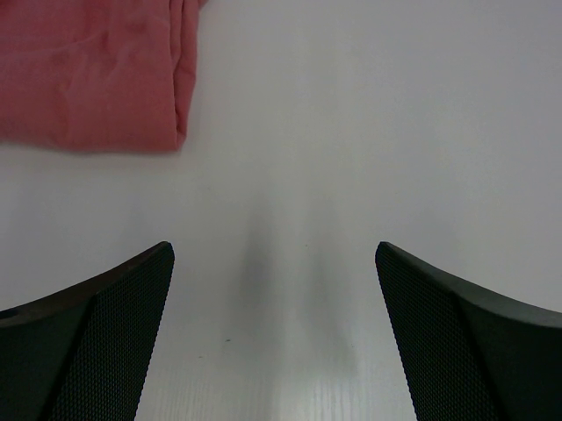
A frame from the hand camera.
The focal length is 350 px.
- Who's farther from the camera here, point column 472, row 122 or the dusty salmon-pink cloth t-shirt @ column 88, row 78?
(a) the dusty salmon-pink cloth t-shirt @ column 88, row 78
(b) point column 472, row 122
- b
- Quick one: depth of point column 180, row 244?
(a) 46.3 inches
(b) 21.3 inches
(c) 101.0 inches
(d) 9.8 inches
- d
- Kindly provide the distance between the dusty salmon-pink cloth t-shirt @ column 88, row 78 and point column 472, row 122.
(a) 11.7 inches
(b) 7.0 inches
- a
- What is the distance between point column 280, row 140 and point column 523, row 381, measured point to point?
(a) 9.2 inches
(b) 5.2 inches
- a
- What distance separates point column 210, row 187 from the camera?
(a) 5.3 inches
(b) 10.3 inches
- b
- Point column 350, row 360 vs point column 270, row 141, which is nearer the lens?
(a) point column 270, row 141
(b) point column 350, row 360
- b
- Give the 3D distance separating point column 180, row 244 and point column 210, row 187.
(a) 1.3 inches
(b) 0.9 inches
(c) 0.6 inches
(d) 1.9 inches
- d
